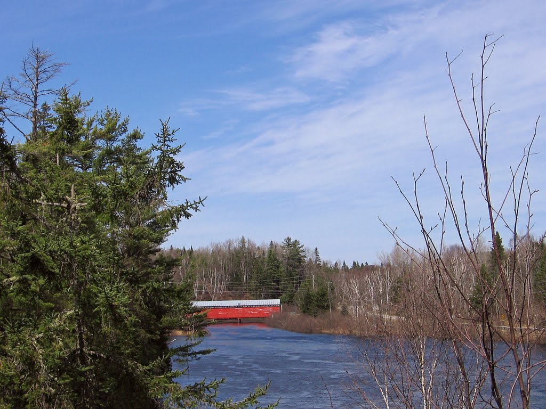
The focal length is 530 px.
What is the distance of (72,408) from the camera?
739cm

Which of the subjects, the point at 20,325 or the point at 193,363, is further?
the point at 193,363

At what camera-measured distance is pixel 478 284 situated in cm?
295

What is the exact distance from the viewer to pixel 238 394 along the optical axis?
61.9ft

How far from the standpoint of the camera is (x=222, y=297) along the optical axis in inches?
3002

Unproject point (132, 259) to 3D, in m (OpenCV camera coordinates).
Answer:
(-4.36, 1.70, 16.41)

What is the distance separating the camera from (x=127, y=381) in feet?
28.2

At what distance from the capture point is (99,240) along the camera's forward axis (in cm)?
949

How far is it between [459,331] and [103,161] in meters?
19.5

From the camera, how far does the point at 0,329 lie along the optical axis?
8.03m

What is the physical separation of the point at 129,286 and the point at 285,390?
1301 centimetres

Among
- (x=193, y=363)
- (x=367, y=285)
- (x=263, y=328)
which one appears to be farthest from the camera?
(x=263, y=328)

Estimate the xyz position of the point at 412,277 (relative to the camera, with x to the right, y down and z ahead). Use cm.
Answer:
(181, 95, 686)

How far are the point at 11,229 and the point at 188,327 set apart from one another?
11376mm

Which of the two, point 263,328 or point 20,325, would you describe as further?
point 263,328

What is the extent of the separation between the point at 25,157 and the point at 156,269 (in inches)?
327

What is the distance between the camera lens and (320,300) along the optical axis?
48156mm

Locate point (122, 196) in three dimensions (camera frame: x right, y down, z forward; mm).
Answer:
(-2291, -118, 8070)

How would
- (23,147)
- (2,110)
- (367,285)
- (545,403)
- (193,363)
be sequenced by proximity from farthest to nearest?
(367,285) → (193,363) → (545,403) → (23,147) → (2,110)

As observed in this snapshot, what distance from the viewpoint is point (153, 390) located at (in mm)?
8430

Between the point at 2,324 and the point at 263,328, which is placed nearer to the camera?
the point at 2,324

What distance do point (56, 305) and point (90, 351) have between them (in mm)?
2685

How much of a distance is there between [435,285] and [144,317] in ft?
42.8
